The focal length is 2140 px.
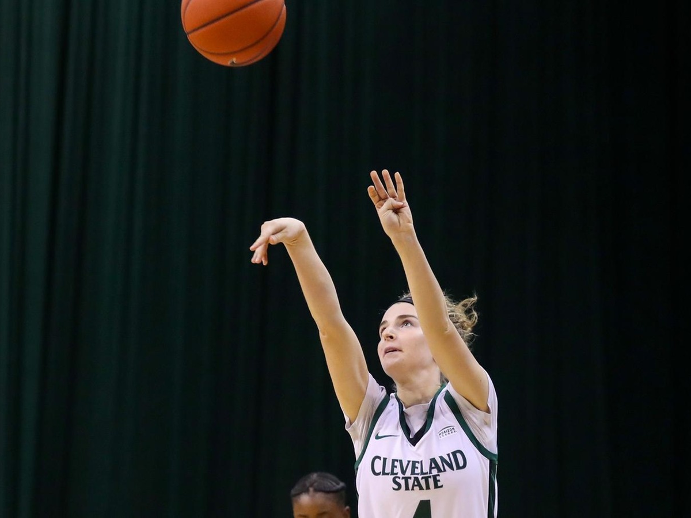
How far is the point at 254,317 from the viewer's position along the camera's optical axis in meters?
13.3

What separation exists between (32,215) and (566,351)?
346 centimetres

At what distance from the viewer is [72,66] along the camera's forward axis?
13807 millimetres

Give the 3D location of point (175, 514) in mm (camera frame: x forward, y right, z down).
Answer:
(12842, -1015, 1529)

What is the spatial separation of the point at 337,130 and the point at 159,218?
4.14 feet

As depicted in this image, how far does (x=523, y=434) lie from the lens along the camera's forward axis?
13.0 meters

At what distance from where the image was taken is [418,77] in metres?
13.8

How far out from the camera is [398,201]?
6.21m

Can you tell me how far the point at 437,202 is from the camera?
44.3 ft

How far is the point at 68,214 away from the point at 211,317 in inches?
45.6

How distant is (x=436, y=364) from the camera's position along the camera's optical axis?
23.1 feet

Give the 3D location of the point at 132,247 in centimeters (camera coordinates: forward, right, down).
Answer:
(1350, -134, -7)

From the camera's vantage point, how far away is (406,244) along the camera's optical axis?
242 inches

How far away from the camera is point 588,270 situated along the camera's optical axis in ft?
44.0

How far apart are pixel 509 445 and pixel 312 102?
8.36 feet

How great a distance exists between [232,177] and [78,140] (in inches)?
40.7

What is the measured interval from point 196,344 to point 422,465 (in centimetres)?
702

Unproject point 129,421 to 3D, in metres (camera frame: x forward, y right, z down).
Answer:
(13.13, -1.32, 0.99)
